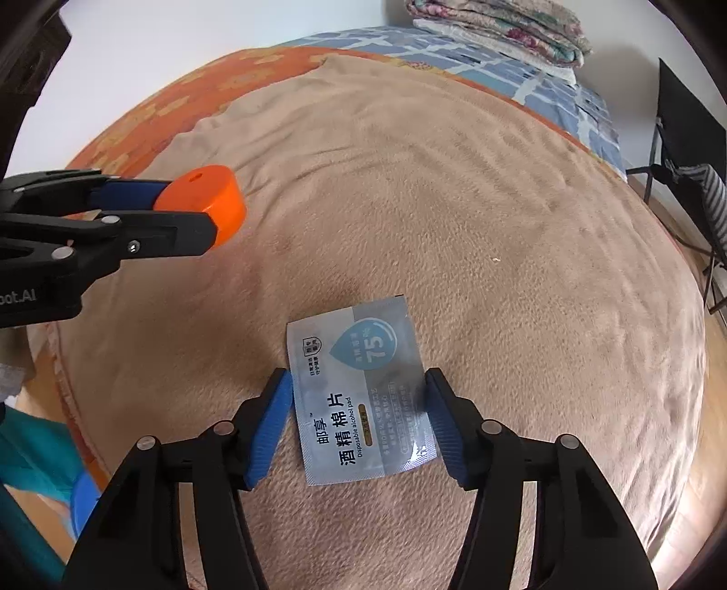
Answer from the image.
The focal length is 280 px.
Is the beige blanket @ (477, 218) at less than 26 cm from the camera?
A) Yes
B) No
A) Yes
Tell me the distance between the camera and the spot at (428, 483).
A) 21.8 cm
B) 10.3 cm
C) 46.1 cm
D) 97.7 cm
B) 10.3 cm
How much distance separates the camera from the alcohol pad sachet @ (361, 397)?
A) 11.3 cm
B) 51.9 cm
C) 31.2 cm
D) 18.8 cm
A) 11.3 cm
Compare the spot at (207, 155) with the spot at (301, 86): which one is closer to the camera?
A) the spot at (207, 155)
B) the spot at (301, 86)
A) the spot at (207, 155)
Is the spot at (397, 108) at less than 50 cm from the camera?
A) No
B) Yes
B) Yes
